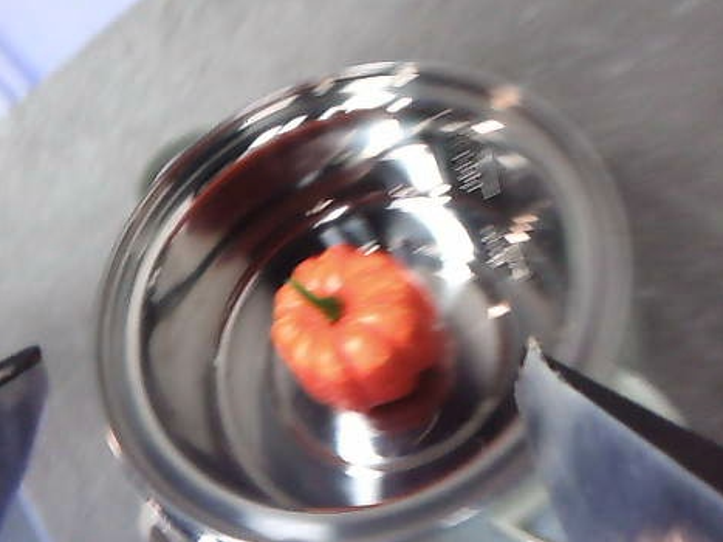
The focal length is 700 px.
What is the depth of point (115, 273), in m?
0.350
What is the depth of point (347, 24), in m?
0.599
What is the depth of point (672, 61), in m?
0.448
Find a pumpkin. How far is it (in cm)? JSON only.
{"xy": [356, 327], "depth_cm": 31.3}
